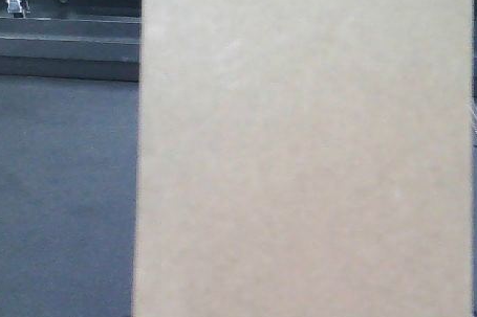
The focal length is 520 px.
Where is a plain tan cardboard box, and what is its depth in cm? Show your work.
Pixel: (303, 287)
Opposite edges: (138, 223), (470, 223)
Size in the image = 470 - 138 = 332 px
Actual size ~ 5.6 cm
Depth = focal length * actual size / size in the image = 520 * 5.6 / 332 = 8.8 cm
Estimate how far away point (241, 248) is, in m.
0.089
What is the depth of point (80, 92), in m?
1.009
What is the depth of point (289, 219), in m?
0.089
